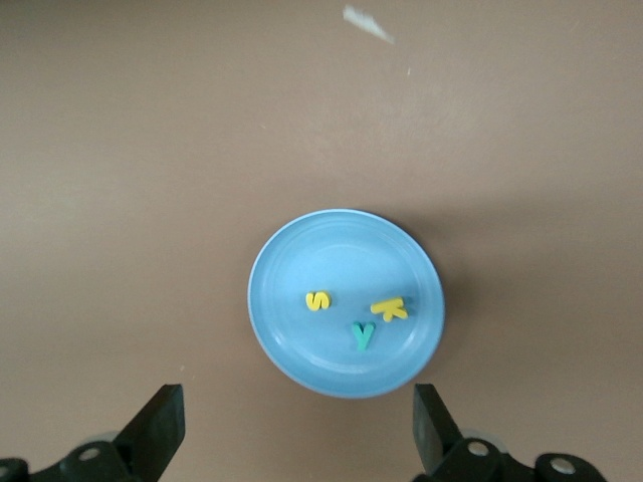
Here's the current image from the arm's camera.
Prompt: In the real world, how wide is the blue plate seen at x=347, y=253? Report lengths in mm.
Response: 196 mm

